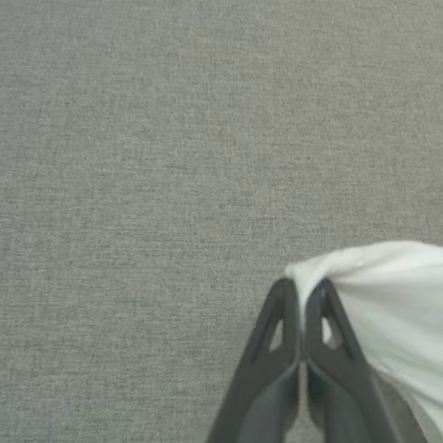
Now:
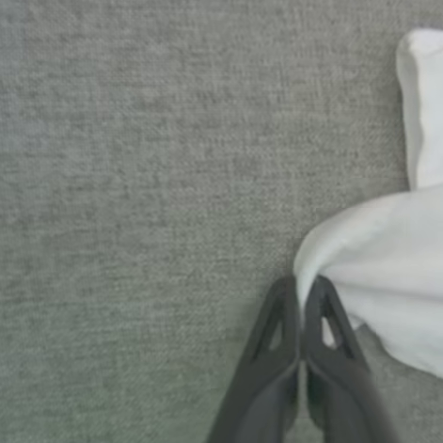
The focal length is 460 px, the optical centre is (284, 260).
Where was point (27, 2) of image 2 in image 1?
[125, 338]
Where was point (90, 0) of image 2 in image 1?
[156, 336]
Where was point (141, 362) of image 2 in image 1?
out of view
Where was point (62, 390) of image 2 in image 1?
out of view
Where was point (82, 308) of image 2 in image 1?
out of view
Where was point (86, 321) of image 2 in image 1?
out of view
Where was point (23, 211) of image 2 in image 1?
out of view
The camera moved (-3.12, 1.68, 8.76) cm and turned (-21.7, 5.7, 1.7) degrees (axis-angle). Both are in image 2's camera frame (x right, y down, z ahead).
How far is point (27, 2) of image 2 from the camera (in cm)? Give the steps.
Same point in image 1: (125, 338)
Lens distortion: too large to triangulate
Depth by eye ≈ 9.3 cm
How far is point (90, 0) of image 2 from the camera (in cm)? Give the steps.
Same point in image 1: (156, 336)
Lens distortion: too large to triangulate
Depth by eye ≈ 9.6 cm
